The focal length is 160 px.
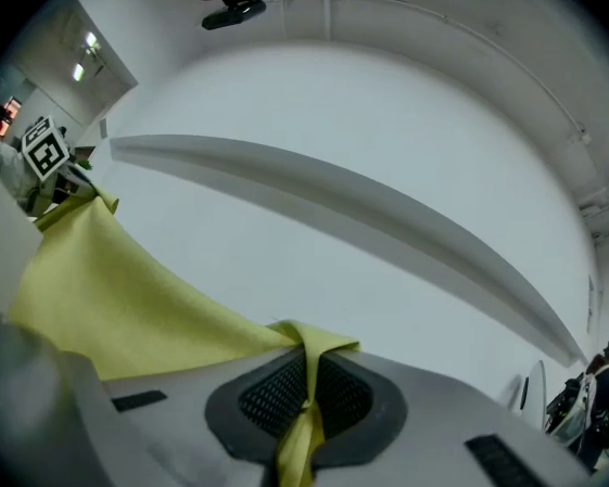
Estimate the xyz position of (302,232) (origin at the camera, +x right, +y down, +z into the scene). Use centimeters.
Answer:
(-0.8, -3.8, 57.4)

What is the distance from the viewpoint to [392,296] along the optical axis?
1.585ft

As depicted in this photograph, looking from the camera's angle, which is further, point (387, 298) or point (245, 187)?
point (245, 187)

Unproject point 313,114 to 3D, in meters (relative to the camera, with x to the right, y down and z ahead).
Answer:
(0.026, -0.485, 0.538)

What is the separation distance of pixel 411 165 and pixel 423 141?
0.161 metres

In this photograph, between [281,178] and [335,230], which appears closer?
[335,230]

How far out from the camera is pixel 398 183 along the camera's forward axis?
1.385 ft

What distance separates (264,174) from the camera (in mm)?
659

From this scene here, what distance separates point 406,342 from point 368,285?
242 millimetres

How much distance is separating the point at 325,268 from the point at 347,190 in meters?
0.276

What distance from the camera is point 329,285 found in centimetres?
51.5

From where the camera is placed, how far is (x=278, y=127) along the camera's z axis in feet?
1.730

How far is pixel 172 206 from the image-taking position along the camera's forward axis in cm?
67.6

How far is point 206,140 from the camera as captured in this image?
59.0cm

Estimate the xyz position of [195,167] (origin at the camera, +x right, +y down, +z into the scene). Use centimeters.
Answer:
(-54.7, -39.1, 72.4)

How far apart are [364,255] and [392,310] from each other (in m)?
0.211

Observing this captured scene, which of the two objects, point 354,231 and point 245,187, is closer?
point 354,231

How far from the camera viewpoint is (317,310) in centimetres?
49.5

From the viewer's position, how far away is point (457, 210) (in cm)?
38.5

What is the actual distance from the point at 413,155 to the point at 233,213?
677 millimetres

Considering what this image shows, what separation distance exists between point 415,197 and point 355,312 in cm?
39.6
